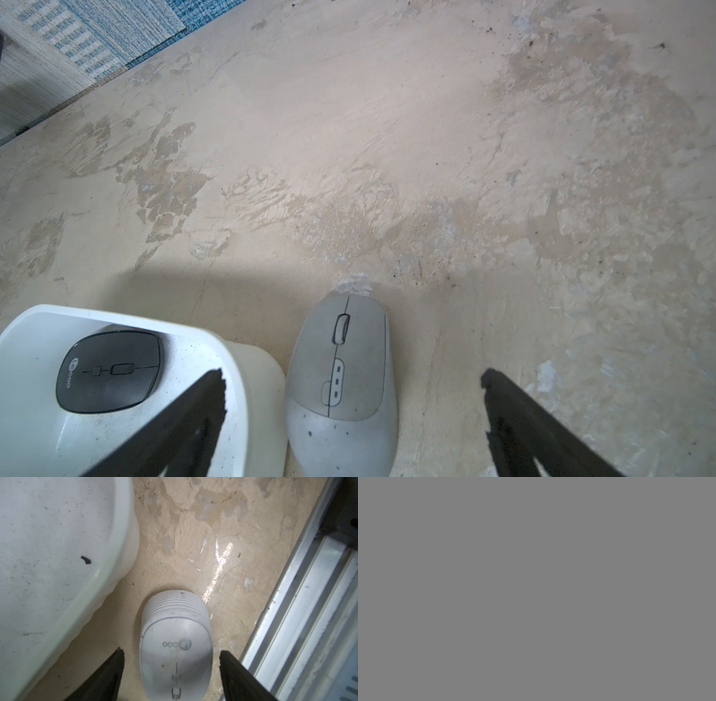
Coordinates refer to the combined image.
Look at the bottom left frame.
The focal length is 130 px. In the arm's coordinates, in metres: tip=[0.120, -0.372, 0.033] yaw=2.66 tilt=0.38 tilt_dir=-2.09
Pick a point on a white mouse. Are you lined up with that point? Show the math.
White mouse: at (176, 647)
Where the gripper would land: (174, 656)
Error right in the image ≈ 0.002 m
Error up in the image ≈ 0.014 m
Image right, in the arm's axes = (cos(yaw), sin(yaw)) = (cos(2.66), sin(2.66)) = (-0.886, 0.463)
Image up, in the arm's axes = (-sin(yaw), cos(yaw)) = (-0.463, -0.886)
Move = error right × image right + error up × image up = 0.002 × (-0.886, 0.463) + 0.014 × (-0.463, -0.886) = (-0.008, -0.011) m
New position = tip + move = (0.120, -0.372) + (-0.008, -0.011) = (0.112, -0.383) m
Length of the move = √((-0.008)² + (-0.011)²) = 0.014 m
Lined up (within 0.02 m)? 0.014 < 0.02, so yes
